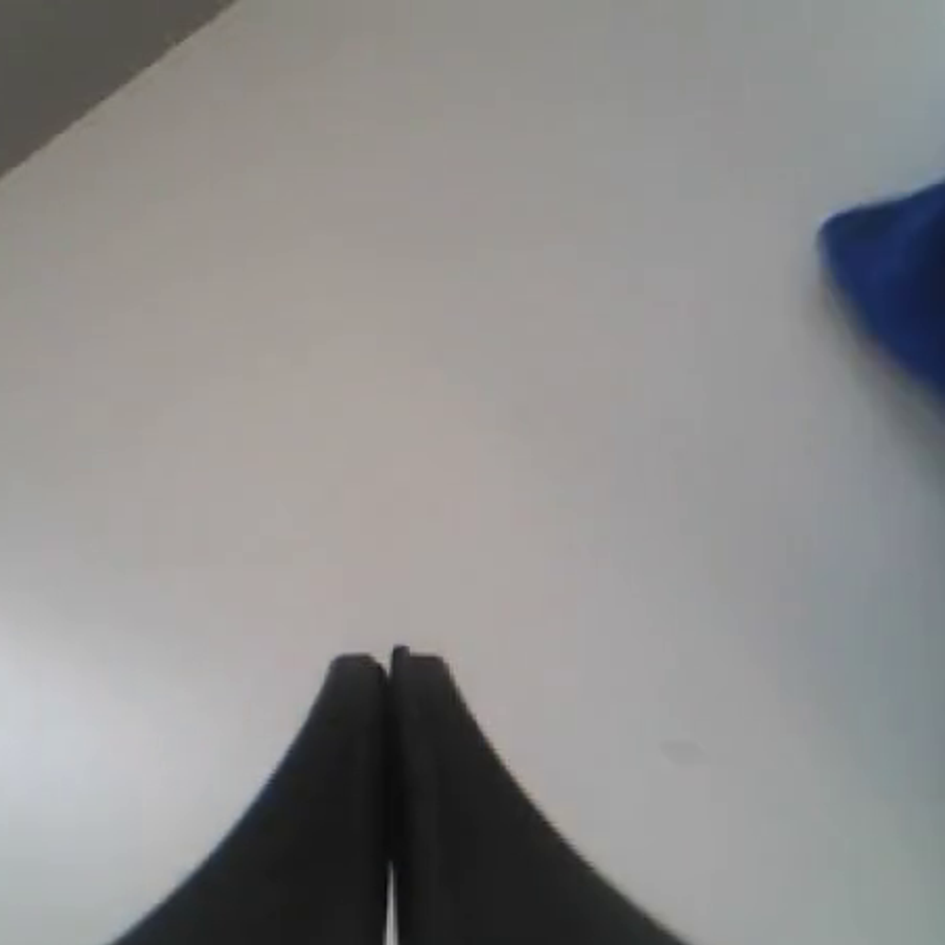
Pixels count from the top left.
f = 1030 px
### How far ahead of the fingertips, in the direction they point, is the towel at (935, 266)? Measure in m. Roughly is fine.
0.15 m or so.

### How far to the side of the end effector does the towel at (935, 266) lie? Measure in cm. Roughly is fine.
About 14 cm right, I think.

